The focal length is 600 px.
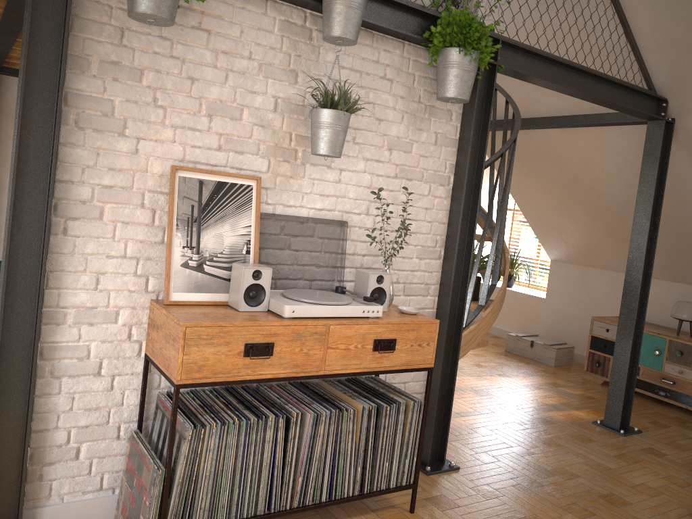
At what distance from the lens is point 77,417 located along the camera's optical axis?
246 cm

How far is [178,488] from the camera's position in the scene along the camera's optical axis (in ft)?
7.43

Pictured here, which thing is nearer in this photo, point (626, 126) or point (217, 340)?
point (217, 340)

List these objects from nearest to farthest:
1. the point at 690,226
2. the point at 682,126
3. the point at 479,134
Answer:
the point at 479,134, the point at 682,126, the point at 690,226

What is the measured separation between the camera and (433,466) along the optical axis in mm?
3464

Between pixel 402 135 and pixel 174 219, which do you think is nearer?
pixel 174 219

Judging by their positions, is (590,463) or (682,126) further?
(682,126)

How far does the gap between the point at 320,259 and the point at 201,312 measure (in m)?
0.76

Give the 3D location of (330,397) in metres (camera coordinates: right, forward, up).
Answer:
(-0.07, 2.80, -0.76)

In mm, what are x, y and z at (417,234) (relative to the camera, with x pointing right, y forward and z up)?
(402, 3347, -4)

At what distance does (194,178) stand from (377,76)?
1116 mm

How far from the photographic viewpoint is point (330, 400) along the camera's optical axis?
275 cm

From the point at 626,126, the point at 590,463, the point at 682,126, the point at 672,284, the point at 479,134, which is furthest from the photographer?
the point at 672,284

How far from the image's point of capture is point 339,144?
271cm

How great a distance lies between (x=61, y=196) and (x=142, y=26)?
29.9 inches

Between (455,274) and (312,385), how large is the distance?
110 cm

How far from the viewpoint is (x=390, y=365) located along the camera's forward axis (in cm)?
275

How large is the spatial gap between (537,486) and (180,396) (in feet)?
6.92

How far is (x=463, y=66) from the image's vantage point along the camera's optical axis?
9.96 feet

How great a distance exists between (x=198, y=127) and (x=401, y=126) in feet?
3.68

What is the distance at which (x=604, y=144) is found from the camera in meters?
5.13

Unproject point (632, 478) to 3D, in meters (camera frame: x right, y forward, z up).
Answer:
(1.76, 3.68, -1.50)

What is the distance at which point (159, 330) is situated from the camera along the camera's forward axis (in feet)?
7.88
